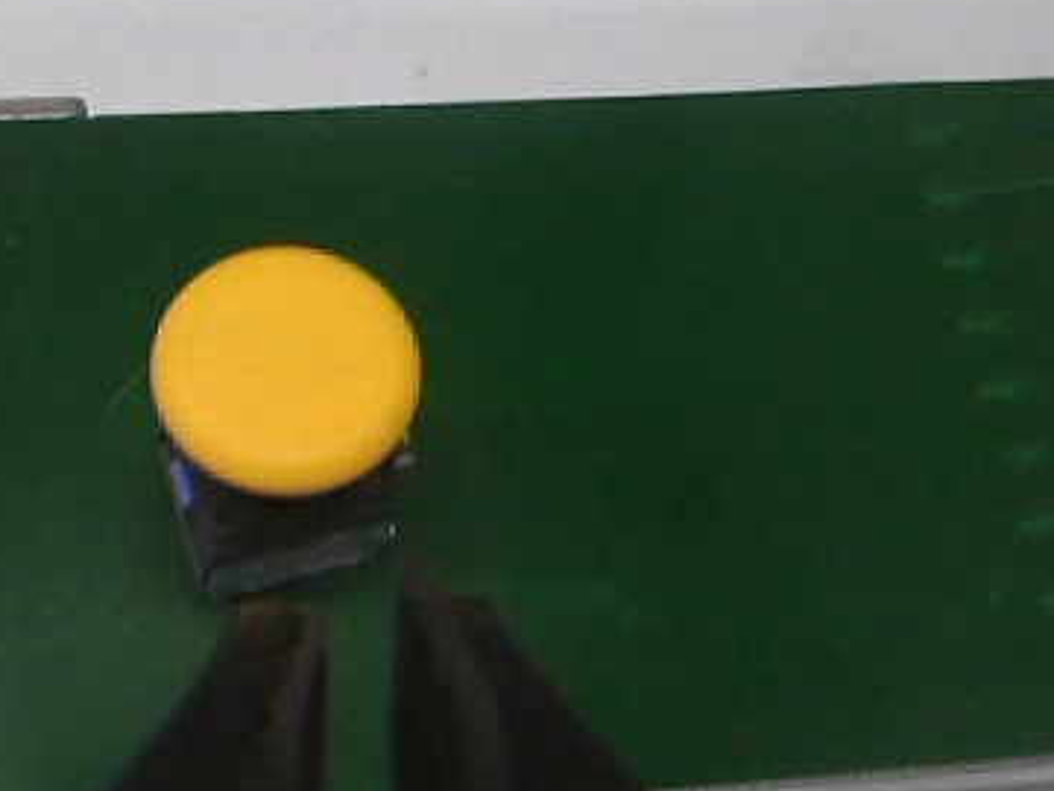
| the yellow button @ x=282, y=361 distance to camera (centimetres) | 22 |
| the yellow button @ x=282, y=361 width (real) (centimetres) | 4 |
